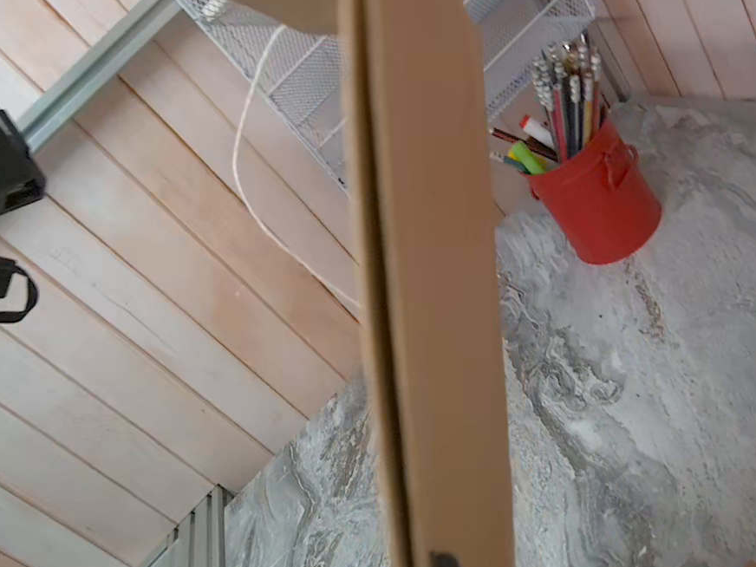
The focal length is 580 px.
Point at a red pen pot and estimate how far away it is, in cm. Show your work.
Pixel: (598, 197)
Endpoints: (562, 228), (640, 172)
Apparent size = sqrt((640 - 562)^2 + (228 - 172)^2) = 96 px
Physical size: about 8.5 cm
Distance = focal length * physical size / apparent size = 580 * 8.5 / 96 = 51.4 cm
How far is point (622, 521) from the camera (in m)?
0.39
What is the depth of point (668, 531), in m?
0.36
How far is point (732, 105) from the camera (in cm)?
60.1
